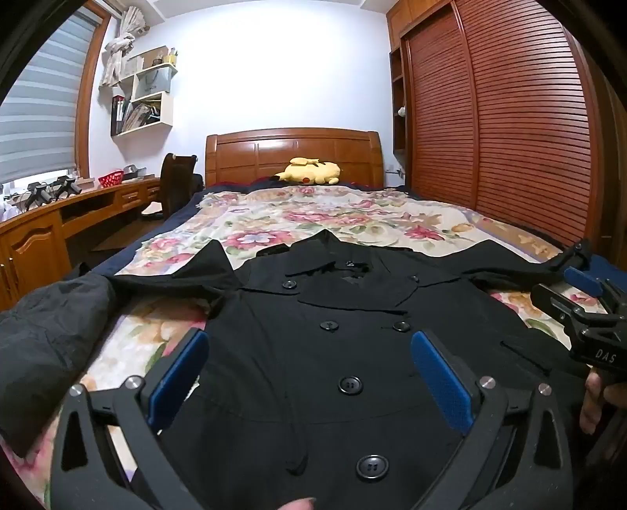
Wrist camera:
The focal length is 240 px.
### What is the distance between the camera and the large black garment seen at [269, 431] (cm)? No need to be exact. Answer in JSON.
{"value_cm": 16}

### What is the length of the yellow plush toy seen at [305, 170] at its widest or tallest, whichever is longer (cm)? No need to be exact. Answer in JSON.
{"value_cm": 39}

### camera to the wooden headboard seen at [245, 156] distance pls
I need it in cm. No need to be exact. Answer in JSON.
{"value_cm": 176}

